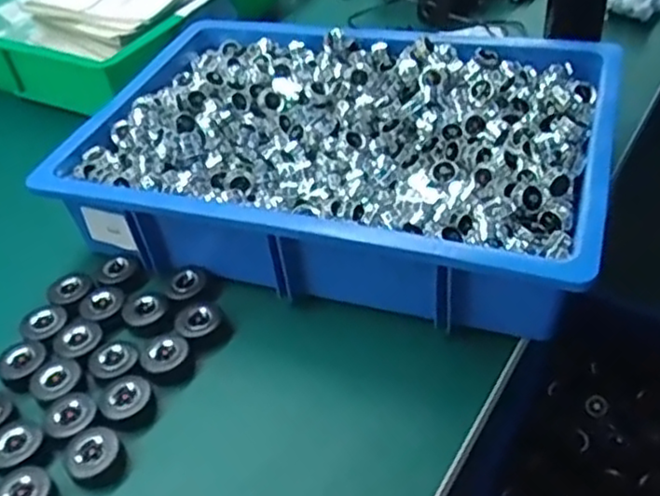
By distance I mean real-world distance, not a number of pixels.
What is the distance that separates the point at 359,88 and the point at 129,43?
0.292 meters

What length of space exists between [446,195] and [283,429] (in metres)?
0.218

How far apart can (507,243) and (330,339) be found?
15.7 cm

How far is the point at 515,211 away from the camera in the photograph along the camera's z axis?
19.63 inches

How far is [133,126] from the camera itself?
2.027 feet

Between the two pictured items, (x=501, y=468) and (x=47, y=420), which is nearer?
(x=47, y=420)

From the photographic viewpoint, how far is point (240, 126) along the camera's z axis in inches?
24.84

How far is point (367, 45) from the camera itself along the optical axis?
671mm

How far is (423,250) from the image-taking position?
0.459 m

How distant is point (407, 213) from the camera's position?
1.691 feet

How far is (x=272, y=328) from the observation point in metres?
0.548

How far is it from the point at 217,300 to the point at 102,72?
32.7cm

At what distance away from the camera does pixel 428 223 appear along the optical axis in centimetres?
50.0

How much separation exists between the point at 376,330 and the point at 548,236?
0.148m

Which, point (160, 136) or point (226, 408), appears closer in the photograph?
point (226, 408)

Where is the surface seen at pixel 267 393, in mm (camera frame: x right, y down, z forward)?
(-47, 110, 521)

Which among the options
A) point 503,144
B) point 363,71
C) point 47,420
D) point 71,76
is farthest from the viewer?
point 71,76

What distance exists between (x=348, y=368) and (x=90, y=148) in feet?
0.968

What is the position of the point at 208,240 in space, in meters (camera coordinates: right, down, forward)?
(-0.098, -0.006, 0.556)

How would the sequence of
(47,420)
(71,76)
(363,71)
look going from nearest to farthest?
(47,420) < (363,71) < (71,76)

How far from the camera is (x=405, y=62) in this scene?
64.2 cm

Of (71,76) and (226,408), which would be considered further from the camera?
(71,76)

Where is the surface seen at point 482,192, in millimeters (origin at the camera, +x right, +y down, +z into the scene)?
(116, -42, 527)
